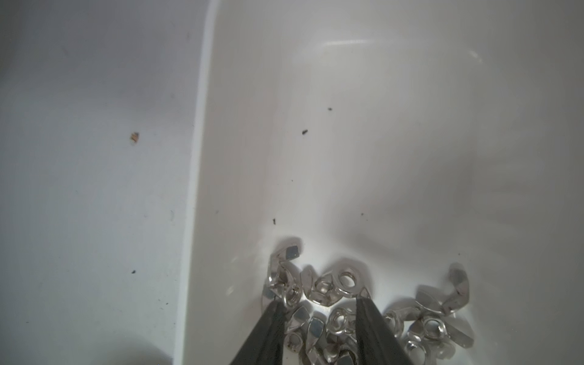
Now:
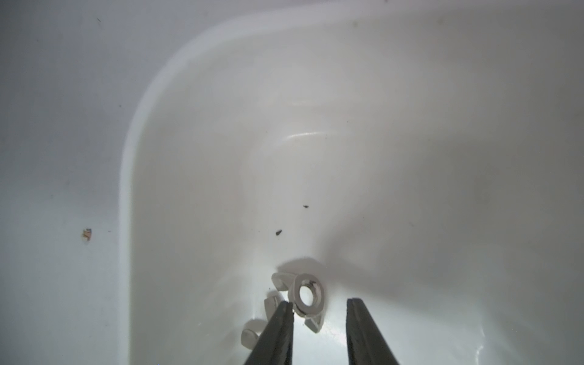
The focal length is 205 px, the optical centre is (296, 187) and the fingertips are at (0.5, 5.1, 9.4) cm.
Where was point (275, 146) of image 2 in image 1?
[312, 51]
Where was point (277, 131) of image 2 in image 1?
[317, 37]
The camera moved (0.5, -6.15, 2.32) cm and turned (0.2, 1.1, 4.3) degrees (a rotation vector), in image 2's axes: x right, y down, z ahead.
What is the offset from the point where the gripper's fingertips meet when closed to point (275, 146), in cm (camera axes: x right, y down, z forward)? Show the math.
Match in image 1: (312, 51)
Lens distortion: small, but non-square pixels can throw off triangulation
Depth ≈ 11.5 cm
Right of the camera ≈ -1.2 cm
Down from the camera ≈ -2.1 cm
From the fingertips = (right, down, depth) - fingertips = (-1.2, -2.1, 11.5) - (0.5, 5.1, 9.4) = (-1.7, -7.2, 2.1) cm
If I closed now, would that point be between the fingertips? no
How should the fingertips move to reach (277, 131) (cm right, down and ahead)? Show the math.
Match in image 1: (317, 37)
Lens distortion: small, but non-square pixels can throw off triangulation
Depth ≈ 11.3 cm
Right of the camera ≈ -1.1 cm
Down from the camera ≈ -2.9 cm
From the fingertips = (right, down, depth) - fingertips = (-1.1, -2.9, 11.3) - (0.5, 5.1, 9.4) = (-1.6, -8.0, 1.9) cm
If I closed now, would that point be between the fingertips? no
